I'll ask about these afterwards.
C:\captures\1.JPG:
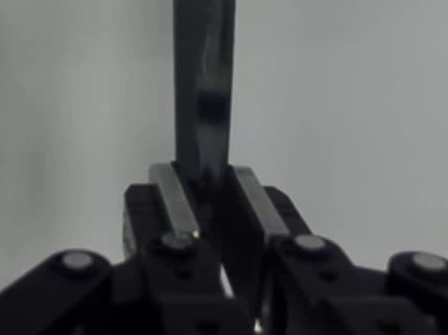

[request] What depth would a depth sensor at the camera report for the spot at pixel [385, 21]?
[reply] Approx. 22 cm.
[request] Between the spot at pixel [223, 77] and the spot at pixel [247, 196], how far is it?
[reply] Approx. 3 cm.
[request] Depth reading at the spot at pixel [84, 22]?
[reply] Approx. 20 cm.
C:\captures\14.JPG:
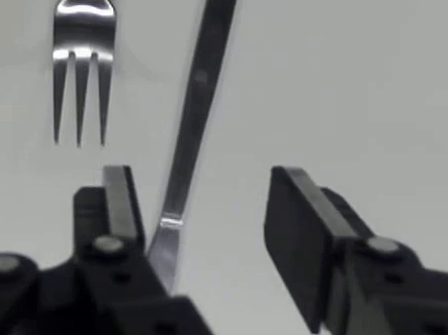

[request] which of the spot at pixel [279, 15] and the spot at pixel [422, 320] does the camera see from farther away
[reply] The spot at pixel [279, 15].
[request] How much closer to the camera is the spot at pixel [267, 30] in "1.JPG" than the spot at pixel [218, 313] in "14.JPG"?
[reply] 11 cm.
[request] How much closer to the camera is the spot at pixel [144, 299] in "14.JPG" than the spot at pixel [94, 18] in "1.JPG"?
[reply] 10 cm.
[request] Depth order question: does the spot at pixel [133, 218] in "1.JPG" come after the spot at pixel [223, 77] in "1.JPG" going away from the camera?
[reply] No.
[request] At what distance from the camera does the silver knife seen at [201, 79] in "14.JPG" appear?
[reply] Approx. 28 cm.
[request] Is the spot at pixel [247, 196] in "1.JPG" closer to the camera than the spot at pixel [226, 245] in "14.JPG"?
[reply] Yes.
